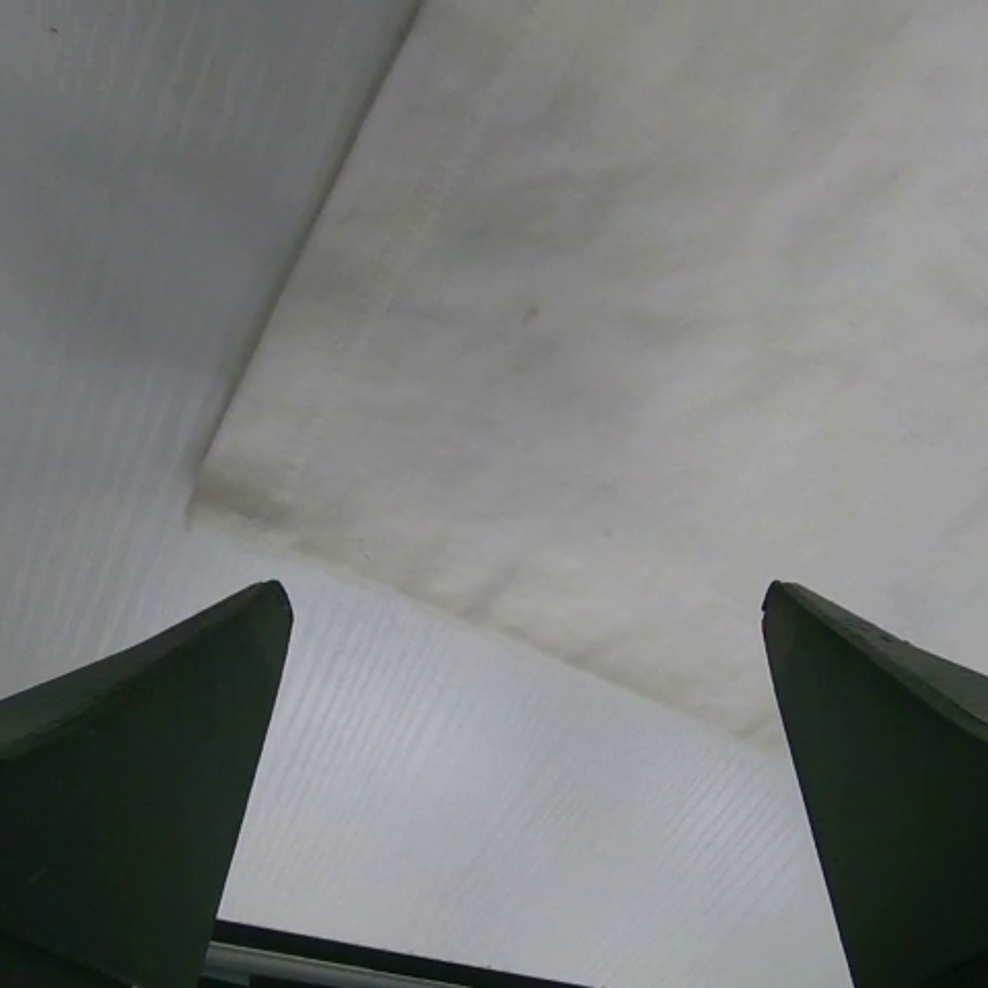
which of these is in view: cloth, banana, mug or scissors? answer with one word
cloth
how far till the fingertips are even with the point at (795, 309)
Looks like 0.076 meters.
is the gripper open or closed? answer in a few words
it's open
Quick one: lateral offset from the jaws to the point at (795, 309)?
I'd say 0.064 meters to the right.
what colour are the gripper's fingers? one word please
black
